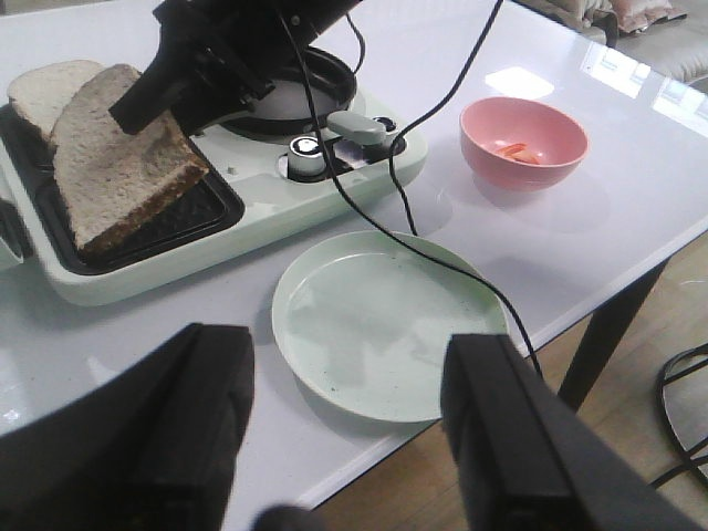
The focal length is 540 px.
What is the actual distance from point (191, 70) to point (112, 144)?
0.325 feet

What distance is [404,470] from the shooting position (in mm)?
1171

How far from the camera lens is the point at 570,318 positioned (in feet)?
1.549

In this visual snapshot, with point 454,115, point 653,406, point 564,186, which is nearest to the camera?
point 564,186

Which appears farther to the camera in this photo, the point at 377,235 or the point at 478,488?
the point at 377,235

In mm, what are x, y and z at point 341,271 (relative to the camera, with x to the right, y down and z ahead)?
(-12, 27, 473)

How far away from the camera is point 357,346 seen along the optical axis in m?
0.419

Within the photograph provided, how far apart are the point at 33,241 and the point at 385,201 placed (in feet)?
1.028

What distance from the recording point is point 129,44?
0.743m

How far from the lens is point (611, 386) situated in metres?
1.381

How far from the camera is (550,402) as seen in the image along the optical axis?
8.9 centimetres

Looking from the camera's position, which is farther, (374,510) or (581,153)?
(374,510)

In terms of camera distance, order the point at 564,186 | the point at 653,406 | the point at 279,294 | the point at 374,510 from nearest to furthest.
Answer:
1. the point at 279,294
2. the point at 564,186
3. the point at 374,510
4. the point at 653,406

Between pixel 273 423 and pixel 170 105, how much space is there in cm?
22.5

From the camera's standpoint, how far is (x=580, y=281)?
50.3 centimetres

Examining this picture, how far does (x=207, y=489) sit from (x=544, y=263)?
0.483 m

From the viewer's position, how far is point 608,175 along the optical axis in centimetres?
63.2

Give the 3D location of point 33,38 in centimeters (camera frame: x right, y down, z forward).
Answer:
(-42.7, -27.0, 72.6)

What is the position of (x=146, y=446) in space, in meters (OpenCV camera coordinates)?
(-0.030, 0.030, 0.079)

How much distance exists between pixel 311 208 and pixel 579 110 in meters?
0.462

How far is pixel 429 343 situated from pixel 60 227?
11.57 inches

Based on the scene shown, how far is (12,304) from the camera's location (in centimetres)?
42.2

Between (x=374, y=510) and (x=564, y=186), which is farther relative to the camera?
(x=374, y=510)
